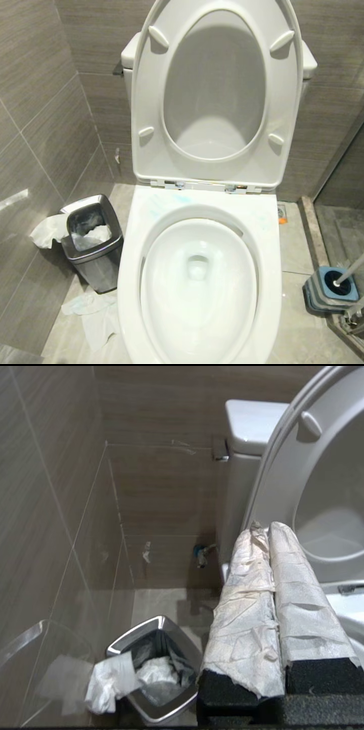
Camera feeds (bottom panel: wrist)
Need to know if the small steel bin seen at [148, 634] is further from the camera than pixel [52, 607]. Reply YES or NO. YES
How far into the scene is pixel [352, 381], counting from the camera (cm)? I'd say 42.0 centimetres.
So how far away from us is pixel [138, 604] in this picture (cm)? 126.1 centimetres.
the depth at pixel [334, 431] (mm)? It's 459 millimetres away.
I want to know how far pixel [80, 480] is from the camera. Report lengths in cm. The camera is 64.3 centimetres from pixel [80, 480].
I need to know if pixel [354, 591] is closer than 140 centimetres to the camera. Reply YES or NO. YES
